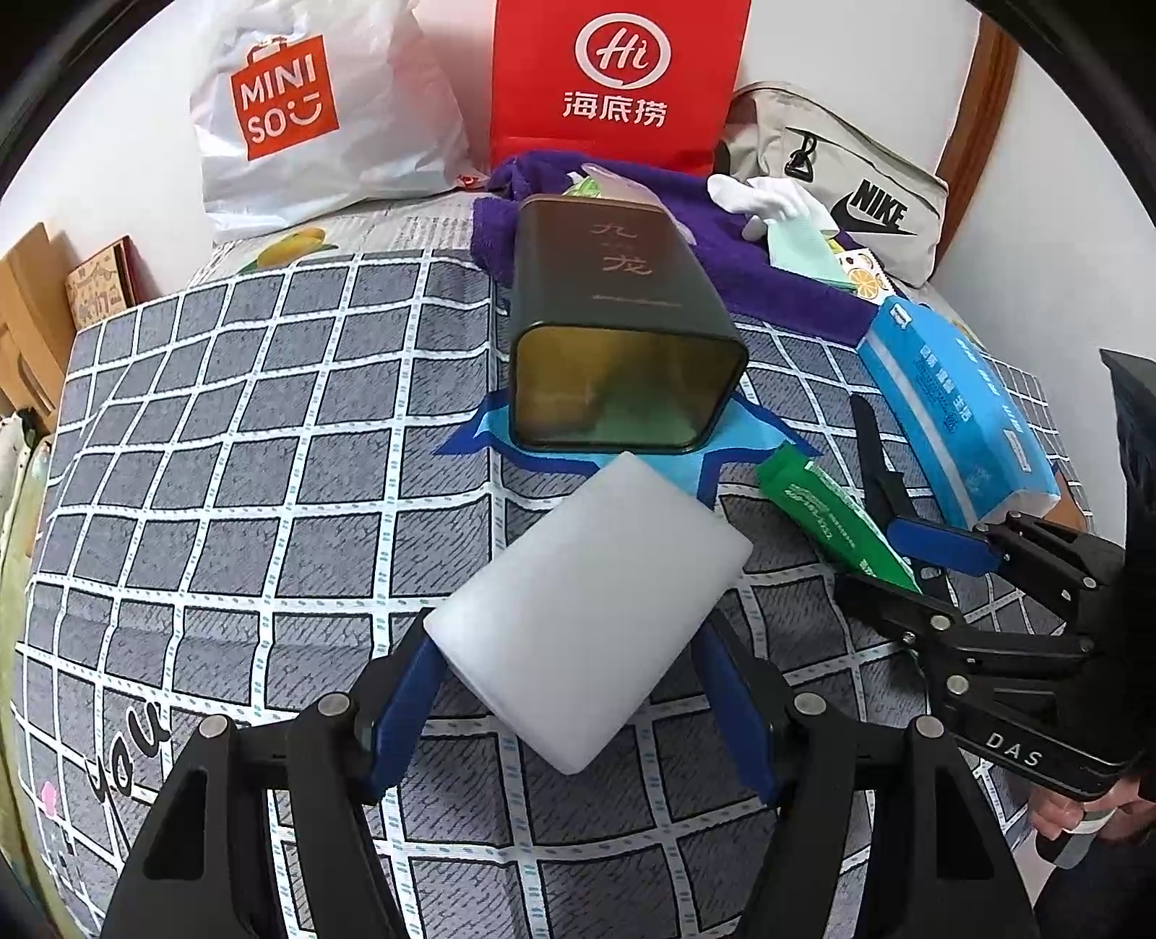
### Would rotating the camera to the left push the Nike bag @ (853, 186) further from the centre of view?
Yes

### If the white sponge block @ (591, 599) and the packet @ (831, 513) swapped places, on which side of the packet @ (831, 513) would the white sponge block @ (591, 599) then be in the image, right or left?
Right

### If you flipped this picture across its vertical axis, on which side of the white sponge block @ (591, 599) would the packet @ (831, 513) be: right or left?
Left

